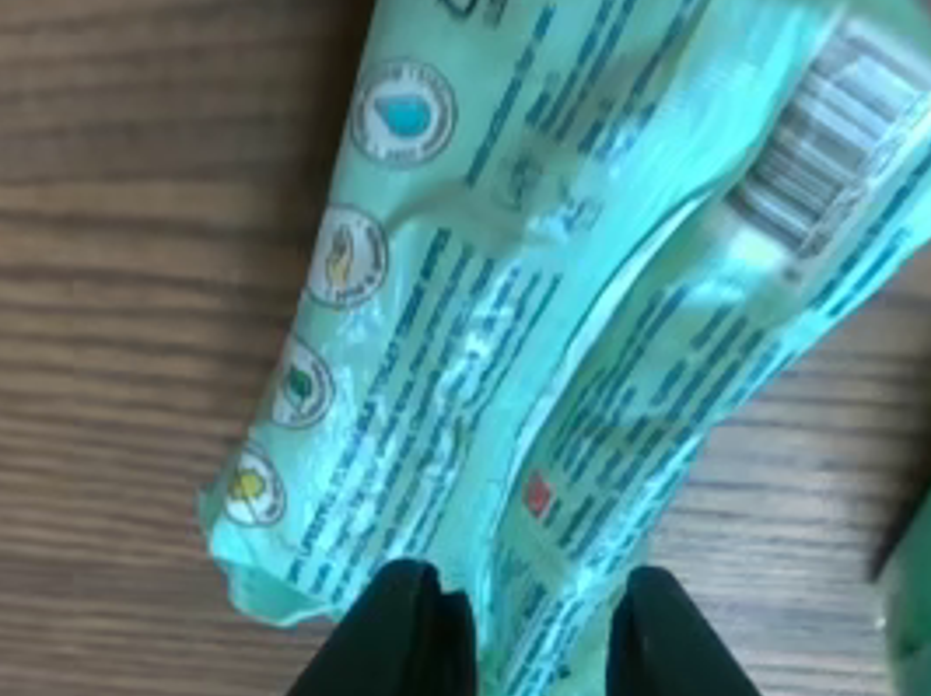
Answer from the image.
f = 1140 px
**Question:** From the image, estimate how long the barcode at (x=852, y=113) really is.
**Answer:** 1.0 inches

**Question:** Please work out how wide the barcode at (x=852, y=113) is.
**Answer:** 0.5 inches

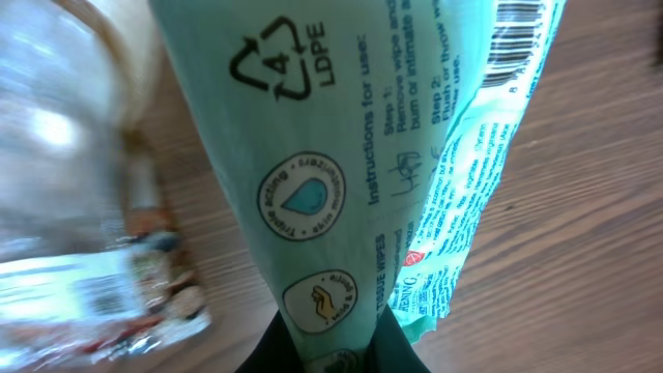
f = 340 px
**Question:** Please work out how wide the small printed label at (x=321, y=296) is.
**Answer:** 0.5 inches

